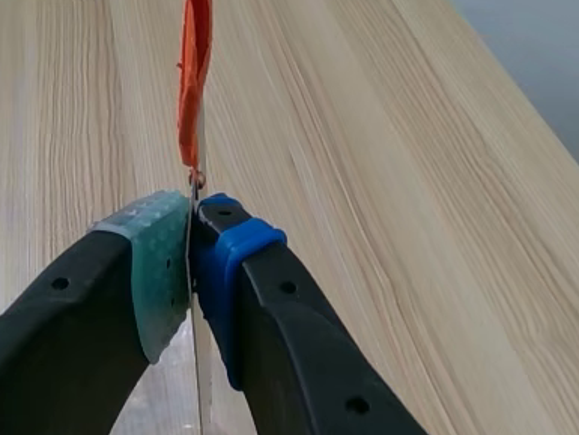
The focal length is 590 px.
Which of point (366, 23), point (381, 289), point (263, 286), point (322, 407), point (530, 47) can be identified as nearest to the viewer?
point (322, 407)

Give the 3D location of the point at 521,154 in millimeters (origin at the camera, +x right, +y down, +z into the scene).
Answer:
(213, -59, 557)

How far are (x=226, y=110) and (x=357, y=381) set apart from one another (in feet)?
1.680

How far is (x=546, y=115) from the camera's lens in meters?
1.006

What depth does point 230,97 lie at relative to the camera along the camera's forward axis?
0.576 metres

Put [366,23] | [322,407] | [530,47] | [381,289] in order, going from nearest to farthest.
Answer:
1. [322,407]
2. [381,289]
3. [366,23]
4. [530,47]

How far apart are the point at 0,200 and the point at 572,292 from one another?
0.466 m

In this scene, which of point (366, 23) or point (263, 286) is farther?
point (366, 23)

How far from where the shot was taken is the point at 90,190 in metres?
0.493

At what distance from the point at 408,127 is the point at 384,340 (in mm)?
226

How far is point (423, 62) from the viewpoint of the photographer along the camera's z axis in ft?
2.071

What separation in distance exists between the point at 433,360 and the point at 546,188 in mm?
208

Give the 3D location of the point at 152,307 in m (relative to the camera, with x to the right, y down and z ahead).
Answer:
(-0.025, 0.017, 0.108)

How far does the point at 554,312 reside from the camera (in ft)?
1.500

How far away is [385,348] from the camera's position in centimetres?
42.8

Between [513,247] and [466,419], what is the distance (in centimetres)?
15.5

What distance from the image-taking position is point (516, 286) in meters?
0.468

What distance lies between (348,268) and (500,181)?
0.172 meters

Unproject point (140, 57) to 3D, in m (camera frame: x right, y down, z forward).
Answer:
(-0.156, -0.167, 0.602)

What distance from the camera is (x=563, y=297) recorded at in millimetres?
465

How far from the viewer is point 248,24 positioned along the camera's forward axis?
25.64 inches

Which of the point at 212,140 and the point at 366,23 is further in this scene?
the point at 366,23

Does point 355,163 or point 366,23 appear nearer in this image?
point 355,163
